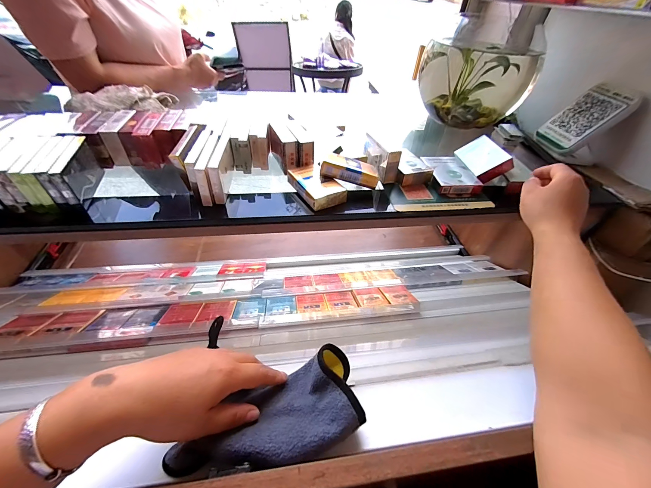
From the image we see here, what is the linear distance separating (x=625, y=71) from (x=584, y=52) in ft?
0.381

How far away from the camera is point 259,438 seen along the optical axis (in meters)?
0.238

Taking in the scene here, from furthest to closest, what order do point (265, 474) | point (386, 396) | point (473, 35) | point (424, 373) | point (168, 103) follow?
point (473, 35) > point (168, 103) > point (424, 373) > point (386, 396) > point (265, 474)

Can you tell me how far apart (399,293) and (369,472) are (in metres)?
0.346

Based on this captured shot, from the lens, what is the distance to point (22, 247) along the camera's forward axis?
2.114 feet

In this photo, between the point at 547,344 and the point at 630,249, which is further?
the point at 630,249

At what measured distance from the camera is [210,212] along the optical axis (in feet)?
1.260

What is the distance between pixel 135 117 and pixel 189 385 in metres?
0.442

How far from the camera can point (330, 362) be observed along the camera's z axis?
31.5 centimetres

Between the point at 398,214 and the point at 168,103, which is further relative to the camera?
the point at 168,103

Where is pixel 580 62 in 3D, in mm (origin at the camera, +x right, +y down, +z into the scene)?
(580, -413, 627)

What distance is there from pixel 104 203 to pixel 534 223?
586 mm

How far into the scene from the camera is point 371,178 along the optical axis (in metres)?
0.402

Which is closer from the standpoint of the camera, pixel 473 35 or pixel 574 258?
pixel 574 258

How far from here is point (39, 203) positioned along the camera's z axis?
344 millimetres

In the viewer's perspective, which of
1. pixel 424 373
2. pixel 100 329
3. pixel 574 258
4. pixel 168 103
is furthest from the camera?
pixel 168 103

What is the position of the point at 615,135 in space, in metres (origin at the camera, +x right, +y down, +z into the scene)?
(0.577, -0.215, 0.547)

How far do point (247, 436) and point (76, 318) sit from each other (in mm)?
436

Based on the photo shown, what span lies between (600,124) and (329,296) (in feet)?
1.968

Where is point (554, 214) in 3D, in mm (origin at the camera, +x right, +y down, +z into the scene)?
(268, -34, 322)

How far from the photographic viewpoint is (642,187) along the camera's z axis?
499 millimetres

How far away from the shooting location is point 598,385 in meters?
0.205

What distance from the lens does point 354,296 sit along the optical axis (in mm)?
532
